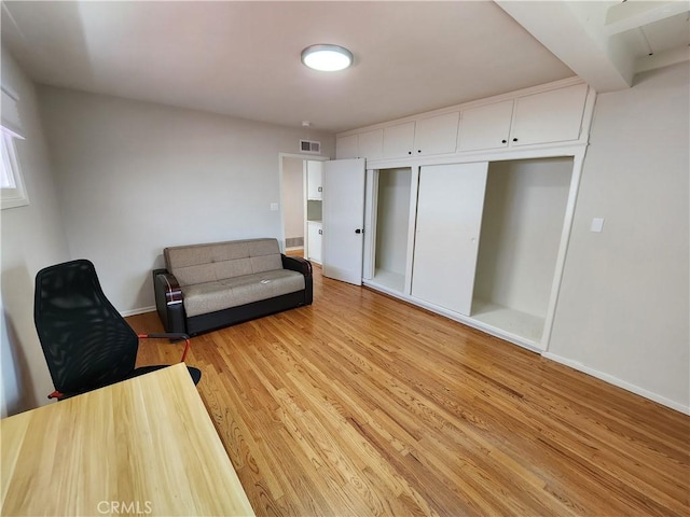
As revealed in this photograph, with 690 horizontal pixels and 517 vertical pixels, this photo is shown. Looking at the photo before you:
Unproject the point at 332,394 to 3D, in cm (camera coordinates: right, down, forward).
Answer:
(-9, 102, 213)

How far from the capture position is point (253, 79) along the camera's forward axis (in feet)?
8.04

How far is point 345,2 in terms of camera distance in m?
1.46

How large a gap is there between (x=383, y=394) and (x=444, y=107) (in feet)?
9.90

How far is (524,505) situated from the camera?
1412 mm

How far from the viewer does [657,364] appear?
2.13 m

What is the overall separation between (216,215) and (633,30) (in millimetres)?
4134

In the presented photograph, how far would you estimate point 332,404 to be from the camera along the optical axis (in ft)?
6.68

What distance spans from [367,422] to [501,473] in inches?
31.2

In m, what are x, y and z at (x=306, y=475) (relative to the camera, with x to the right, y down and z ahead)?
(-0.21, 1.17, 1.53)

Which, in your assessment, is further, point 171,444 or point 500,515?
point 500,515

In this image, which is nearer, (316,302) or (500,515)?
(500,515)

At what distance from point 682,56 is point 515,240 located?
1.89m

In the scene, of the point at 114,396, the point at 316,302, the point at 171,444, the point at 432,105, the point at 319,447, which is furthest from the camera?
the point at 316,302

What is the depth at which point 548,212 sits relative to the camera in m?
3.08

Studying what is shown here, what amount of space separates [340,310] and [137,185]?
2.78m

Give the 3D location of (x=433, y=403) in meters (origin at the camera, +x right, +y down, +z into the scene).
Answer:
(0.65, 1.06, 2.08)

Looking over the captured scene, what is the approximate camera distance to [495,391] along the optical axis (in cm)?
222

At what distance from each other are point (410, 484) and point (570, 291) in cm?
212

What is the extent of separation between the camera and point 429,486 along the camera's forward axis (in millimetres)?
1496

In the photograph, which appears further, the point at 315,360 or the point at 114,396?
the point at 315,360

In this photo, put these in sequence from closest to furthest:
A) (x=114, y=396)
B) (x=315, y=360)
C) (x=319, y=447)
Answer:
(x=114, y=396) → (x=319, y=447) → (x=315, y=360)

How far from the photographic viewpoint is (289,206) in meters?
7.16
